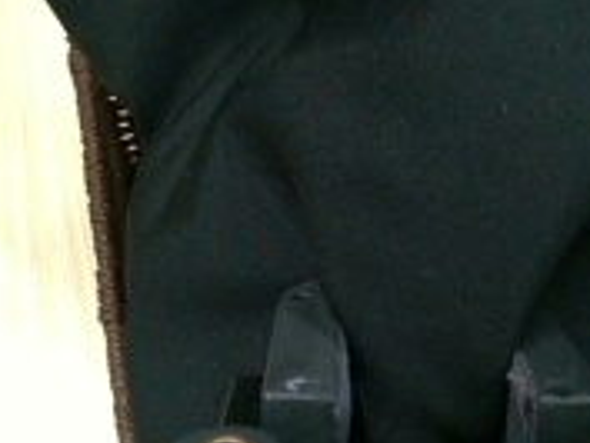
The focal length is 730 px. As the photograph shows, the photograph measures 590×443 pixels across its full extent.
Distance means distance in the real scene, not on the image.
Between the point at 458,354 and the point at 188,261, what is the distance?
0.049 meters

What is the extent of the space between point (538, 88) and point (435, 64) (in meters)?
0.012

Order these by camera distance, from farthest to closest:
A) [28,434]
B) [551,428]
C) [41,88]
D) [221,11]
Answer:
[41,88]
[28,434]
[221,11]
[551,428]

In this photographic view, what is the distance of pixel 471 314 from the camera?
80mm

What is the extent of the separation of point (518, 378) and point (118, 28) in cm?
12.0

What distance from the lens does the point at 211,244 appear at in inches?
4.33

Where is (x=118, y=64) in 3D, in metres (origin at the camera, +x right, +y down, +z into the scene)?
(-0.038, -0.034, 0.162)

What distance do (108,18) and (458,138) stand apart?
10.5 cm

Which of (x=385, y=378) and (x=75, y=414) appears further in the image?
(x=75, y=414)

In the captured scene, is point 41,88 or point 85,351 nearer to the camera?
point 85,351

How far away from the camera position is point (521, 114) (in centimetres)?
8.3

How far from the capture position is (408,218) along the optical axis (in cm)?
8.4

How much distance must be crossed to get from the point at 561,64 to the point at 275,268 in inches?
1.83

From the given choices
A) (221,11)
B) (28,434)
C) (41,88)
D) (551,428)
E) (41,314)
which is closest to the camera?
(551,428)

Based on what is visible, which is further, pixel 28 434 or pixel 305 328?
pixel 28 434

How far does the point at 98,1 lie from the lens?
0.164 metres

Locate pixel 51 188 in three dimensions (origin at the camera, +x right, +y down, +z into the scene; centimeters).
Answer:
(-14.8, -2.0, 45.4)

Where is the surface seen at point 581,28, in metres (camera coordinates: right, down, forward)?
(0.033, -0.022, 0.084)

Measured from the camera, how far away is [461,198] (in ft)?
0.270

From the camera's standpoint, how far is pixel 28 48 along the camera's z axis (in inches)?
19.86

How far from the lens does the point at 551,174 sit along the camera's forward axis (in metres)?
0.080

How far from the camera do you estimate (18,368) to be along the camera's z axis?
0.397 meters
